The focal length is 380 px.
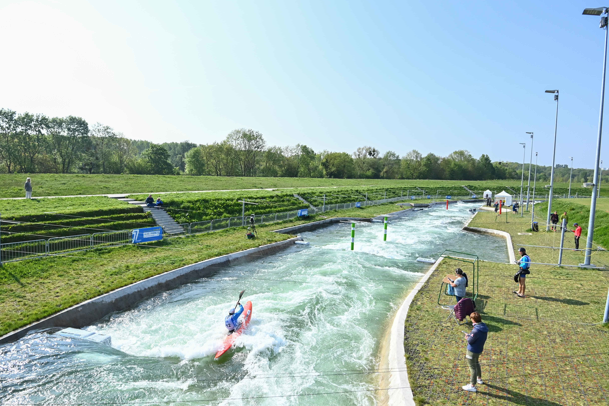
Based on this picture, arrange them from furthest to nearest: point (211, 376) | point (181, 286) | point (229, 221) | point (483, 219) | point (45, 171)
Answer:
point (45, 171) → point (483, 219) → point (229, 221) → point (181, 286) → point (211, 376)

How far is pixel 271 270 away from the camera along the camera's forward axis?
843 inches

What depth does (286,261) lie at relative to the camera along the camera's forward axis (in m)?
23.5

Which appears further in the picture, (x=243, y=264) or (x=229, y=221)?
(x=229, y=221)

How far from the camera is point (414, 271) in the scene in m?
21.5

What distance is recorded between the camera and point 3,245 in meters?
17.5

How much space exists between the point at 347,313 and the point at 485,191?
63.9 m

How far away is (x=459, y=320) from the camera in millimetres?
12324

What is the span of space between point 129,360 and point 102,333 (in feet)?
8.19

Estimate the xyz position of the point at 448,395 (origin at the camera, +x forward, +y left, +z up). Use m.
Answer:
(8.34, -3.16, -4.25)

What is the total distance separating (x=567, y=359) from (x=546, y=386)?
6.02 feet

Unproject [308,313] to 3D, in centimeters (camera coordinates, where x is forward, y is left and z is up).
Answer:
(1513, -14, -446)

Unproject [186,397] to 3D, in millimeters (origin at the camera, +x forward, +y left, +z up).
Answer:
(9412, 3019, -4986)

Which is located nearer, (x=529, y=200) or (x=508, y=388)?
(x=508, y=388)

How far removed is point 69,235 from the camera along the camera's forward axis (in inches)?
865

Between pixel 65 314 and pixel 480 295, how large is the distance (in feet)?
51.4

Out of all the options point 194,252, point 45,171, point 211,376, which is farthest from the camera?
point 45,171

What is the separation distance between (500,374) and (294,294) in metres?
9.61

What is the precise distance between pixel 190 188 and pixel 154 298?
34.9 m

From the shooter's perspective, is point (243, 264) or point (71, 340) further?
point (243, 264)

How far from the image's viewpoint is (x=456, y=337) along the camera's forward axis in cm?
1128

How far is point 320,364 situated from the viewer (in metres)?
11.1

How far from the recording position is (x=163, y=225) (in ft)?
91.2
